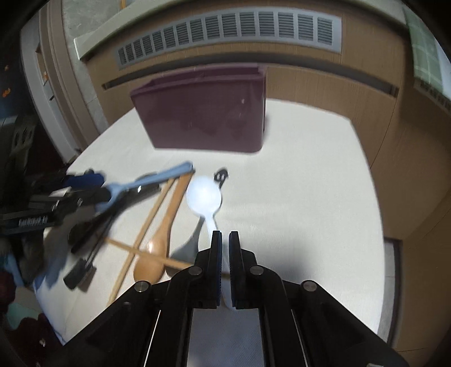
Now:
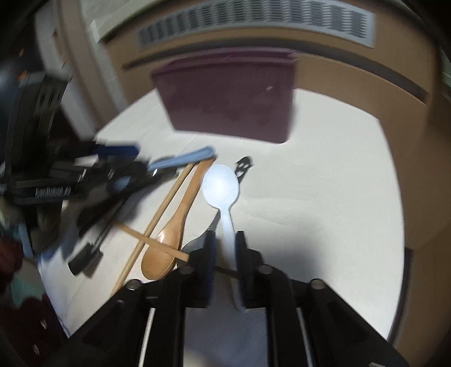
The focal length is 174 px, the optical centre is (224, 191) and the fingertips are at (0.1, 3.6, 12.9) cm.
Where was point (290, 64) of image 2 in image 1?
[260, 80]
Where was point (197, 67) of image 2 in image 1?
[173, 88]
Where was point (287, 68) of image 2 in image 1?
[258, 83]
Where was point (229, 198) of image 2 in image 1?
[213, 206]
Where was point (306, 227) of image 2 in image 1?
[287, 230]
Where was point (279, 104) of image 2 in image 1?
[252, 117]
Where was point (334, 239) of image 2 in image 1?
[317, 241]
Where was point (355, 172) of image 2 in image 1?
[330, 173]
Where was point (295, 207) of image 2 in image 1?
[274, 211]
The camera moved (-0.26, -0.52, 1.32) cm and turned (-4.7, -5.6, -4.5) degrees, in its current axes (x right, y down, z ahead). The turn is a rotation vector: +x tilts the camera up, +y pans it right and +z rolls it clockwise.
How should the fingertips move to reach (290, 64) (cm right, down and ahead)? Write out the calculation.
Same point in image 1: (260, 80)
Lens distortion: too large to triangulate
Depth ≈ 12.0 cm
Right of the camera ≈ 6.1 cm
Down from the camera ≈ -11.8 cm
From the fingertips = (right, down, depth) − fingertips = (6.1, -11.8, 12.0) − (0.1, 3.6, 12.9) = (6.0, -15.4, -0.9) cm
Between the fingers? no
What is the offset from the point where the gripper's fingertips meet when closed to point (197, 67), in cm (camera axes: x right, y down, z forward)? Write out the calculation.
Same point in image 1: (173, 88)
Lens distortion: too large to triangulate
Depth ≈ 15.1 cm
Right of the camera ≈ -2.9 cm
Down from the camera ≈ -13.4 cm
From the fingertips = (right, down, depth) − fingertips = (-2.9, -13.4, 15.1) − (0.1, 3.6, 12.9) = (-3.0, -17.0, 2.2) cm
Between the fingers? no
